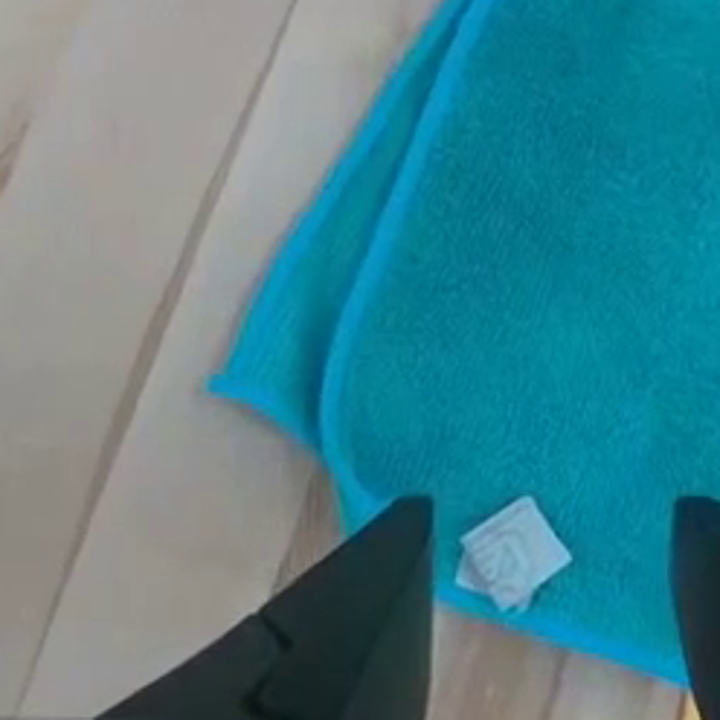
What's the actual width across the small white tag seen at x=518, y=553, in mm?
About 26 mm across.
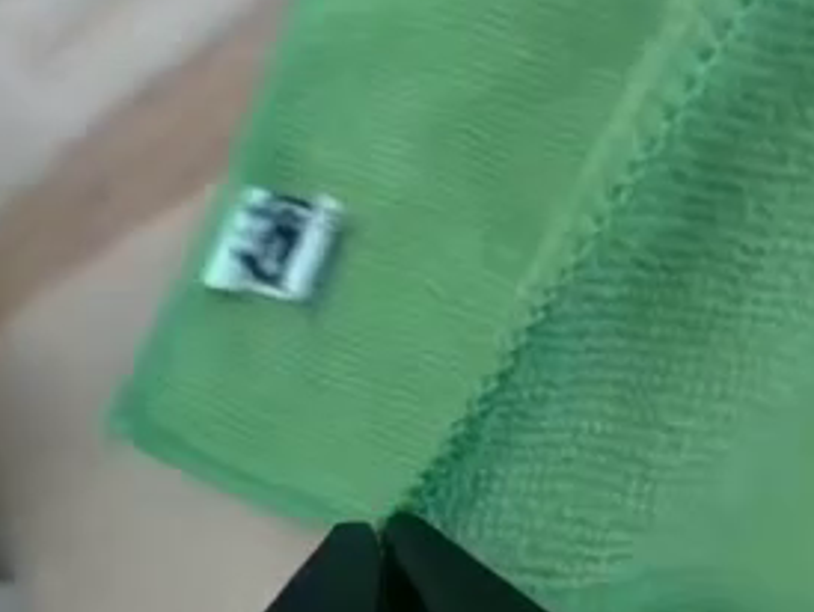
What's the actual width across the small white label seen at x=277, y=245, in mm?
About 24 mm across.
